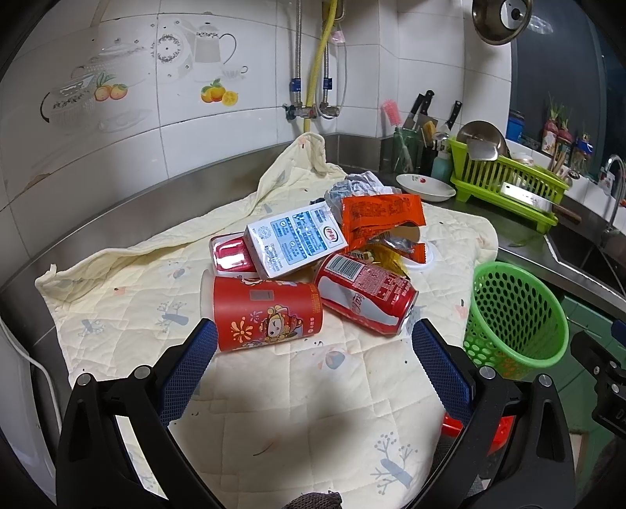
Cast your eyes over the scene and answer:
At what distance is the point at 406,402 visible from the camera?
0.19 m

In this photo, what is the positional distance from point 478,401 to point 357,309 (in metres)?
0.19

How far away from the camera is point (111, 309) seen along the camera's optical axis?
0.843 feet

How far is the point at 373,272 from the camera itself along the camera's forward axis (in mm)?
249

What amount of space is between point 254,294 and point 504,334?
61.5cm

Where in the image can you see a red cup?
(266, 315)

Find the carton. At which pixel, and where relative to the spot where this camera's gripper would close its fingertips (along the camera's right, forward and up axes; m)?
(295,242), offset (-0.021, 0.133, 0.047)

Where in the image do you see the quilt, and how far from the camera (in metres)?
(136, 298), 0.284 metres

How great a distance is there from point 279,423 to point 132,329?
0.739ft

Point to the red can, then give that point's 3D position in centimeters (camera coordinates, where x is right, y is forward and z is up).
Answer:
(363, 294), at (4.8, 23.8, -4.2)

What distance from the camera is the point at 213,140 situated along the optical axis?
0.45 meters

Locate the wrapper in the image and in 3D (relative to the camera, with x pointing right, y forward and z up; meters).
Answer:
(375, 216), at (0.074, 0.292, 0.045)

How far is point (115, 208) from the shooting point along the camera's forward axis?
0.30 metres

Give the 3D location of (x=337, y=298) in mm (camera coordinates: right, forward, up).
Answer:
(24, 258, -48)

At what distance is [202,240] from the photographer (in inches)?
16.15

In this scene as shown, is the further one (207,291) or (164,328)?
(164,328)

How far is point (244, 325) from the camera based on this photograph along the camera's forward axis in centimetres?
20.0

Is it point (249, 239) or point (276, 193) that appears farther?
point (276, 193)

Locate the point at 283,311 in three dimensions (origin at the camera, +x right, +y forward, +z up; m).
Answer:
(-0.029, 0.215, -0.053)

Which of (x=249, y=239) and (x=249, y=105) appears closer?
(x=249, y=239)

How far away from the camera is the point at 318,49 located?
0.50 metres

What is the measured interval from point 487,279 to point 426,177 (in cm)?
40.0
